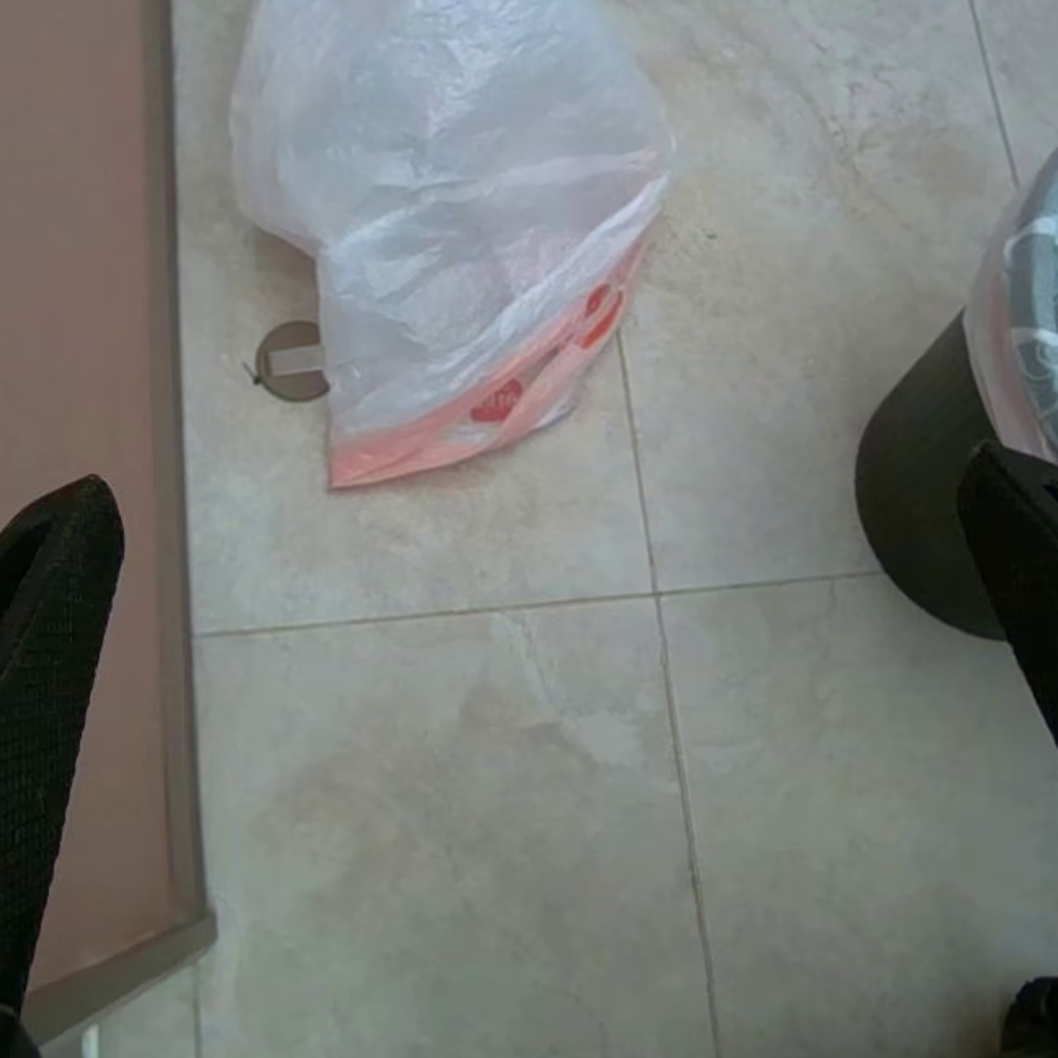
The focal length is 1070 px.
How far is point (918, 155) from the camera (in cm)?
78.0
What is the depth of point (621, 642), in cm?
67.8
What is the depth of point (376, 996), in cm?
61.6
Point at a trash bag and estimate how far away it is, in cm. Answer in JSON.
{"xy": [449, 136], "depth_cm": 61.9}
